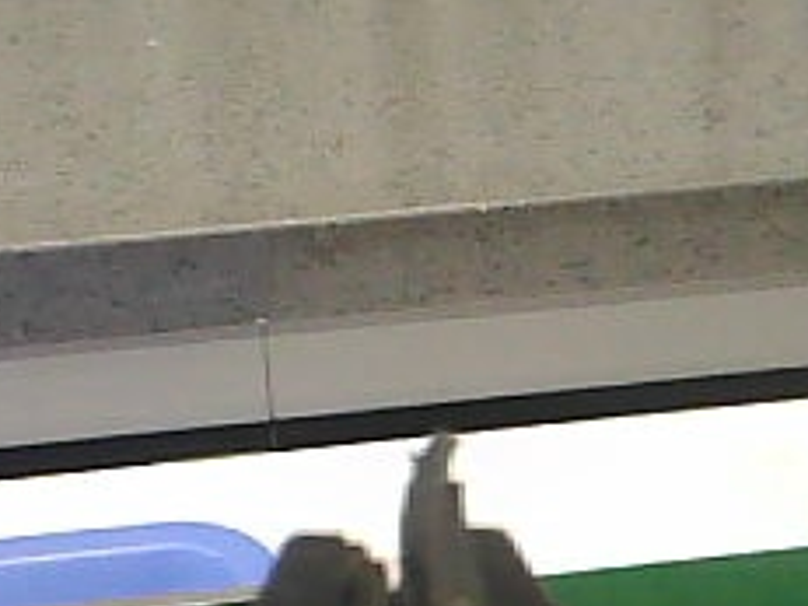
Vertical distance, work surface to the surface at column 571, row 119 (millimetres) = 0
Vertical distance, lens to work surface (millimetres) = 265
